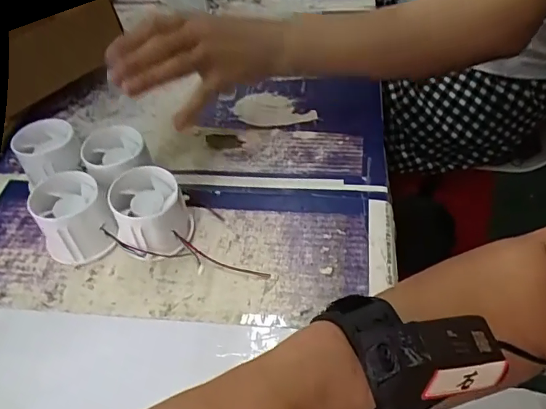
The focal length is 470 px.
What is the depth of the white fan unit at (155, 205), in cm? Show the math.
Edge pixels: (156, 165), (156, 253)
Actual span ~ 6.7 cm
Span in the image = 253 - 165 = 88 px
Depth = focal length * actual span / span in the image = 470 * 6.7 / 88 = 35.8 cm
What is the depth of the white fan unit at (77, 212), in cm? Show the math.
Edge pixels: (52, 175), (93, 260)
Actual span ~ 7.3 cm
Span in the image = sqrt((93 - 52)**2 + (260 - 175)**2) = 94 px
Depth = focal length * actual span / span in the image = 470 * 7.3 / 94 = 36.5 cm
